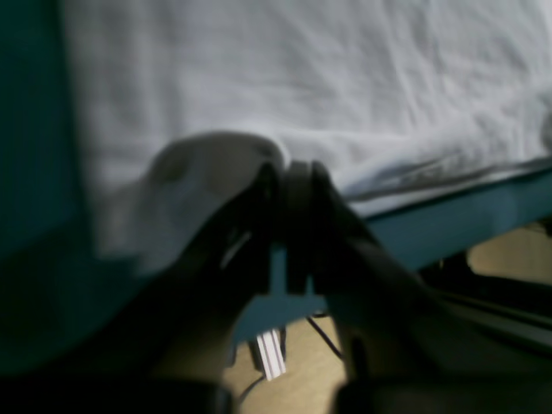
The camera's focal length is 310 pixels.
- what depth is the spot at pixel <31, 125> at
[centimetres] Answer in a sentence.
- The spot at pixel <31, 125> sits 12.3 centimetres from the camera.
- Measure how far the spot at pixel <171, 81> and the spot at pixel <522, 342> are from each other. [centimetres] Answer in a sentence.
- Measured in 3D, the distance from the spot at pixel <171, 81> to the spot at pixel <522, 342> is 30.1 centimetres.
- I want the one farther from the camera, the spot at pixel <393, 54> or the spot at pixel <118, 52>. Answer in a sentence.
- Checking the spot at pixel <393, 54> against the spot at pixel <118, 52>, the farther from the camera turns out to be the spot at pixel <393, 54>.
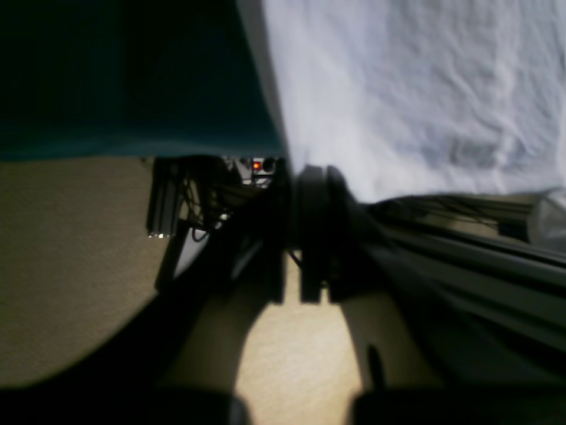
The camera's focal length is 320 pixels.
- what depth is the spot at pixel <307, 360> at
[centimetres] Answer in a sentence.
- The spot at pixel <307, 360> sits 114.3 centimetres from the camera.
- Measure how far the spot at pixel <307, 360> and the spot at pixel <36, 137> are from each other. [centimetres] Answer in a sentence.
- Measured in 3D, the distance from the spot at pixel <307, 360> to the spot at pixel <36, 137> is 117.6 centimetres.
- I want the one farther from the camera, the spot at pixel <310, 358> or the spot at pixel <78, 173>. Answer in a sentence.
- Checking the spot at pixel <310, 358> against the spot at pixel <78, 173>, the farther from the camera turns out to be the spot at pixel <310, 358>.
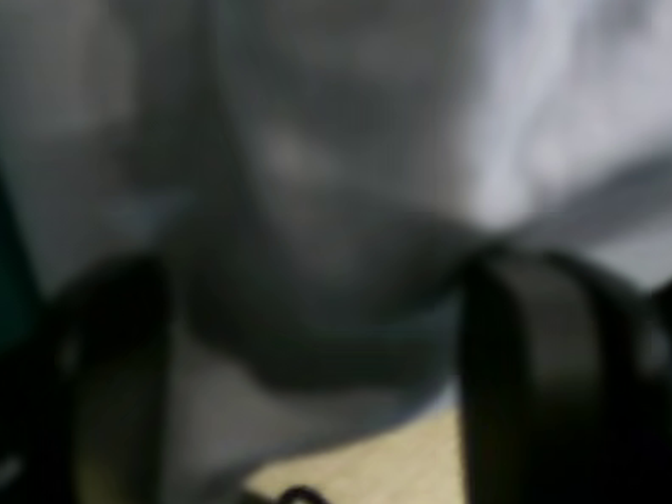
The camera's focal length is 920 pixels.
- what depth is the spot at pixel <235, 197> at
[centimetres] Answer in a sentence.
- The spot at pixel <235, 197> sits 11.5 centimetres from the camera.
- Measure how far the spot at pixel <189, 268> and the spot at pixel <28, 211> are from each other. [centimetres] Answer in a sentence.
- Measured in 3D, the distance from the spot at pixel <189, 268> to the spot at pixel <28, 211> is 2.0 centimetres.
